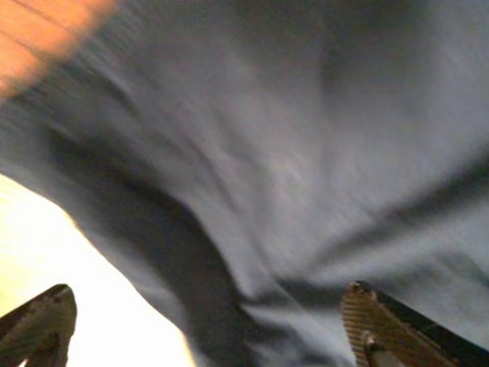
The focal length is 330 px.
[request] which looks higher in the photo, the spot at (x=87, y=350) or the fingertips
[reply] the fingertips
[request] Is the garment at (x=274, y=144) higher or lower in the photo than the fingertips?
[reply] higher
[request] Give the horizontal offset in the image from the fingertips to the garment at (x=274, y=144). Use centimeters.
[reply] right 3.4 cm
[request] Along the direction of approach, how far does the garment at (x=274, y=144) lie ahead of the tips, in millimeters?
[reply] 93 mm
